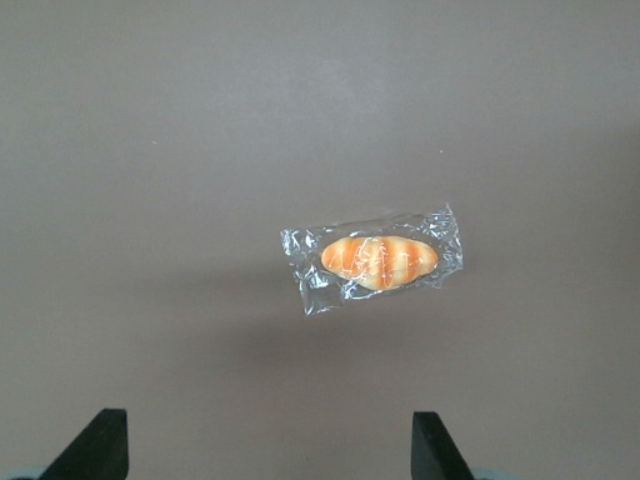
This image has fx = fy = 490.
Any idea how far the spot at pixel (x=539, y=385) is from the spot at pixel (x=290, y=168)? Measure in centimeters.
39.8
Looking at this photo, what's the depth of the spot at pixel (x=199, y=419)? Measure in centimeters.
58.6
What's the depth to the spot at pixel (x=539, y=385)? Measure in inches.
23.4
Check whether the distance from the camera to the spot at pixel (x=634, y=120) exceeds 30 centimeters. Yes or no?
yes
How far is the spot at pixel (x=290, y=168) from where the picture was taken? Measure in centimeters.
55.2
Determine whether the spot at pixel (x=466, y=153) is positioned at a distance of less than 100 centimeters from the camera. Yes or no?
yes
